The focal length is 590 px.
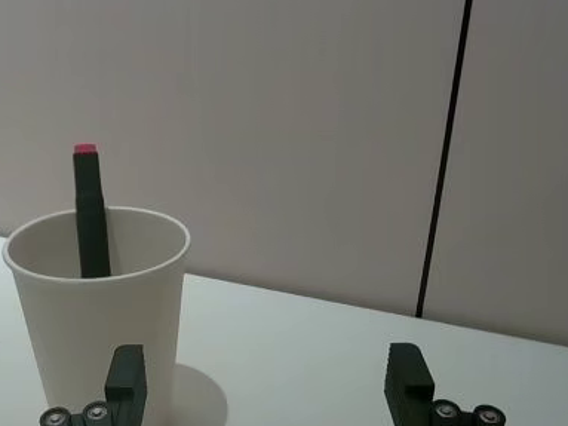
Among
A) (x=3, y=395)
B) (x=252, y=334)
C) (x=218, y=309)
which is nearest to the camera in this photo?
(x=3, y=395)

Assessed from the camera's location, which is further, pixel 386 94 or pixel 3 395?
pixel 386 94

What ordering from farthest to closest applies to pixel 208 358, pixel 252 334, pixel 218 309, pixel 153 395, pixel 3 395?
pixel 218 309 > pixel 252 334 > pixel 208 358 > pixel 3 395 > pixel 153 395

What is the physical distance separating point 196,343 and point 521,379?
0.698 ft

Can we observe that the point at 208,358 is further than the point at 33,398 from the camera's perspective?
Yes

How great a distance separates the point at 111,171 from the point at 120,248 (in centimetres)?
19.0

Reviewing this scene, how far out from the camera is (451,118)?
39.8cm

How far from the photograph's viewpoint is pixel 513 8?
364 millimetres

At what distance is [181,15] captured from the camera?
0.42 m

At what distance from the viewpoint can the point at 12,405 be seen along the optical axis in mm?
320

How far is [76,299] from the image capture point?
23.6cm

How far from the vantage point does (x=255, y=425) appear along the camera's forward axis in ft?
1.06

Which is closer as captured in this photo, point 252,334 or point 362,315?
point 252,334

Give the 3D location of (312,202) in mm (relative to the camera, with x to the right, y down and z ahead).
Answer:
(20, -7, 446)

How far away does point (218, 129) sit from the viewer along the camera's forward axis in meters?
0.45

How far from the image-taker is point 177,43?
431mm

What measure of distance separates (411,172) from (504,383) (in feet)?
0.49

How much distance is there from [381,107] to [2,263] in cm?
34.3

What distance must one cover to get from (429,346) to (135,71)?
298 millimetres

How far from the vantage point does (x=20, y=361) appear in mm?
360

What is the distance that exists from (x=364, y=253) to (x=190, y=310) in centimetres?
13.9

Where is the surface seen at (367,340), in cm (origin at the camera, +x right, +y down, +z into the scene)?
(5.8, 9.0, 41.4)

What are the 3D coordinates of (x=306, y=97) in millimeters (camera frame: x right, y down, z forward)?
(15, -81, 419)
